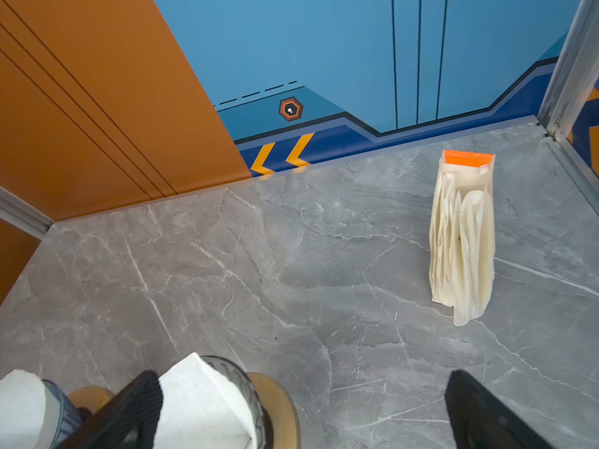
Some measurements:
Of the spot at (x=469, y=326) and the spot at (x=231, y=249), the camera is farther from the spot at (x=231, y=249).
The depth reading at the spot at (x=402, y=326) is 36.0 cm.
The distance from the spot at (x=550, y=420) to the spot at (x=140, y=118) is 72.2 cm.
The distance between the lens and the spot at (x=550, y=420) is 27.2 cm.
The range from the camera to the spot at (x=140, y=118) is 54.7 cm.
